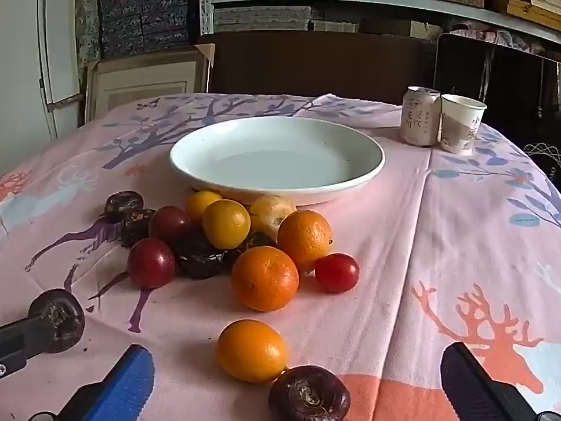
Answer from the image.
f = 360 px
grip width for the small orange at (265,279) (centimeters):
4.3
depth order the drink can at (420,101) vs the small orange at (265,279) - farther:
drink can
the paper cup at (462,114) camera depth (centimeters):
46.6
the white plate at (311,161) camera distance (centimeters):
45.3
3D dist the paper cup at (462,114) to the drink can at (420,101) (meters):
0.069
